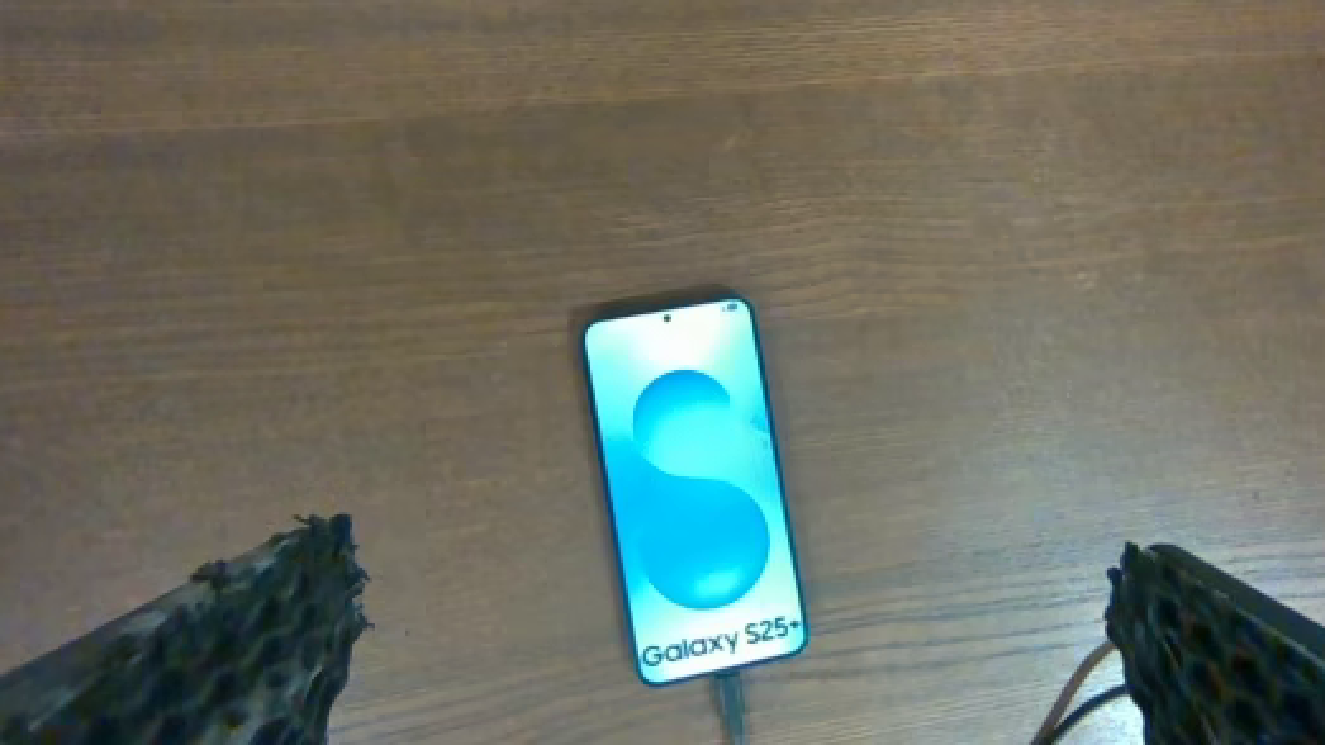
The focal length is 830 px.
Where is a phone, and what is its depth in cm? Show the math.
Location: (675, 353)
Edge pixels: (664, 307), (724, 667)
Apparent size = √((724 - 664)² + (667 - 307)²) = 365 px
Physical size ≈ 15.5 cm
Depth = focal length · physical size / apparent size = 830 · 15.5 / 365 = 35.2 cm
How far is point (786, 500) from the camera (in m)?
0.37
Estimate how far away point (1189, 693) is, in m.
0.09
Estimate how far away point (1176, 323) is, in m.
0.40
